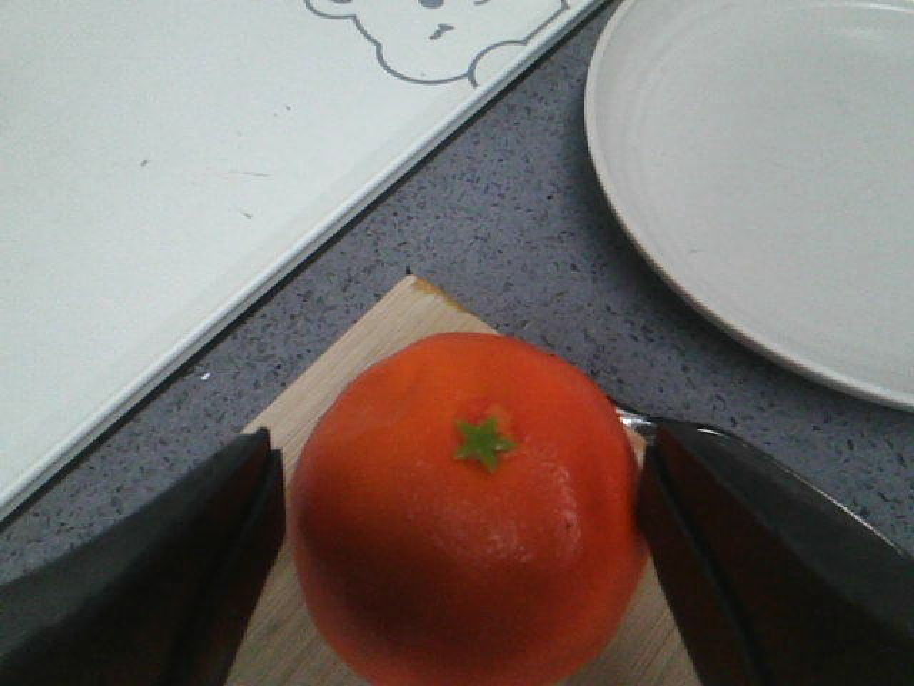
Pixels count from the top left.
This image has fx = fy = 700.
Operator: Shift needed to aim at the plate at pixel column 750, row 122, excluding any forward motion?
A: right 4.0 inches, up 1.9 inches
B: left 4.0 inches, down 1.9 inches
C: left 4.0 inches, up 1.9 inches
D: right 4.0 inches, down 1.9 inches
Robot: A
Operator: What is the distance that the fingertips are from the faint bear drawing at pixel column 430, row 42?
A: 8.0 inches
B: 4.9 inches
Robot: A
Operator: From this vantage point, how far off is the plate at pixel column 750, row 122?
A: 1.1 inches
B: 4.7 inches
C: 9.5 inches
D: 2.3 inches
Robot: C
